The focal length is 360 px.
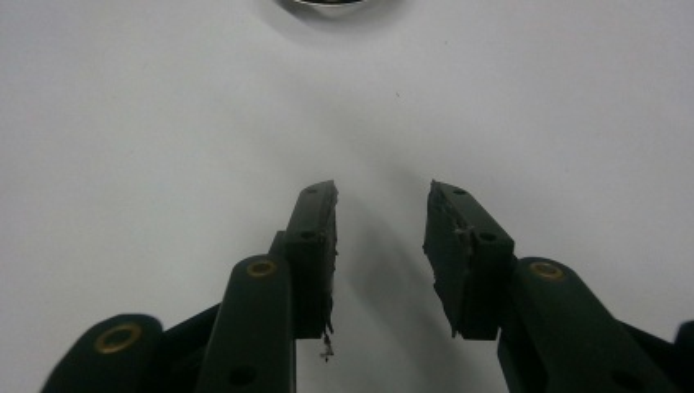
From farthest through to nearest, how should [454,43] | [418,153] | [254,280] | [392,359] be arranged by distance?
[454,43] > [418,153] > [392,359] > [254,280]

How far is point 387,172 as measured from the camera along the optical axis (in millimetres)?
140

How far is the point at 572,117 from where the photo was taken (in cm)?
15.0

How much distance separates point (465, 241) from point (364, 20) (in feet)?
0.432

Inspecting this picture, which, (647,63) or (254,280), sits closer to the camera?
(254,280)

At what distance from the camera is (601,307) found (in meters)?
0.060

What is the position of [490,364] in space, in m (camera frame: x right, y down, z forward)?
(0.048, 0.056, 0.117)

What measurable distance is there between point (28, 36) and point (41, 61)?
0.017 metres

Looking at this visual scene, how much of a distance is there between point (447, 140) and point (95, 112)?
148 millimetres

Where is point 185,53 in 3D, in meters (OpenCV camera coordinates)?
(-0.073, -0.065, 0.160)

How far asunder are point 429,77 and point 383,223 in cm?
7.1

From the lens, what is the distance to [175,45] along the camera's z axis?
16.2 centimetres

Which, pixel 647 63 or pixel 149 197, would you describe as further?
pixel 647 63

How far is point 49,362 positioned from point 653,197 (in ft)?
0.739

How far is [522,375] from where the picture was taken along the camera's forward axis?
62mm

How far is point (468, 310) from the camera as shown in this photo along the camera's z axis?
7.6 cm

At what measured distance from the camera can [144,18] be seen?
16.8 centimetres

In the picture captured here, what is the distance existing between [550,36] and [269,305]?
177mm

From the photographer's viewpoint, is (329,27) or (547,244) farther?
(329,27)

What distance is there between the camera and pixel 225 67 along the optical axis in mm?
158

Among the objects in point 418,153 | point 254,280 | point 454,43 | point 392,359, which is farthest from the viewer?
point 454,43

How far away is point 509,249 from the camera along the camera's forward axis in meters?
0.071

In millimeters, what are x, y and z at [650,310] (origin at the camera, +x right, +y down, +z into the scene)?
(107, 40, 124)
